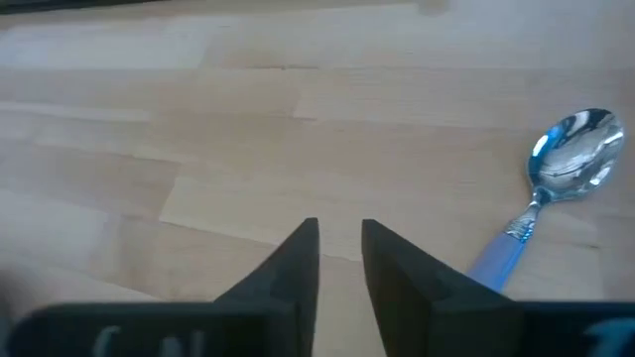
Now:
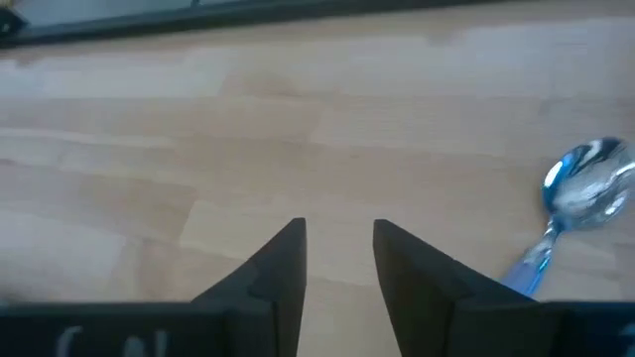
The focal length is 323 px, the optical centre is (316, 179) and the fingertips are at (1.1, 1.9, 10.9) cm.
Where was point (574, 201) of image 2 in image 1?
[560, 172]
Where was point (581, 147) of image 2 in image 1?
[569, 118]
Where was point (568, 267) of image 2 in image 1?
[551, 238]
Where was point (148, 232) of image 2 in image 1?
[129, 209]
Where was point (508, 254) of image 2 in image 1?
[491, 226]
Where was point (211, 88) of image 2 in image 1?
[194, 60]
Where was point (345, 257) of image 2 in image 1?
[330, 232]
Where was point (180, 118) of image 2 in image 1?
[160, 92]
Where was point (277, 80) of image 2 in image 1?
[263, 52]
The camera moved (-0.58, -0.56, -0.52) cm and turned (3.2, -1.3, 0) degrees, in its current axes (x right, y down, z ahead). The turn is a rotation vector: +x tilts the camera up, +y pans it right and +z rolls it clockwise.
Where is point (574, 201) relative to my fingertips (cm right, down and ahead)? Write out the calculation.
Same point in image 1: (560, 172)
Lens distortion: small
Without the rotation = (560, 172) rotated by (-3.2, 1.3, 0) degrees = (572, 190)
Parallax in y = 190 - 201 = -11 px
Pixels from centre = 190 - 179 = 11 px
Depth = (focal length * move down - pixels from centre * move ahead) / parallax = (323 * (-0.56) - 11 * (-0.52)) / (-11) = (-180.88 - (-5.72)) / (-11) = -175.16 / (-11) = 15.9 cm
Right of the camera ~ 12.9 cm
Down from the camera ~ 1.1 cm
From the fingertips = (right, down, depth) - fingertips = (12.9, 1.1, 15.9) - (1.1, 1.9, 10.9) = (11.8, -0.8, 5.0) cm
Is that point where the fingertips would close? no
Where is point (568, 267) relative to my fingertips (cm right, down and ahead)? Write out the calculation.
Same point in image 1: (551, 238)
Lens distortion: small
Without the rotation = (551, 238) rotated by (-3.2, 1.3, 0) degrees = (565, 258)
Parallax in y = 258 - 267 = -9 px, too small to triangulate
Depth ~ 15.9 cm
Right of the camera ~ 12.6 cm
Down from the camera ~ 4.4 cm
From the fingertips = (right, down, depth) - fingertips = (12.6, 4.4, 15.9) - (1.1, 1.9, 10.9) = (11.5, 2.5, 5.0) cm
Is that point where the fingertips would close? no
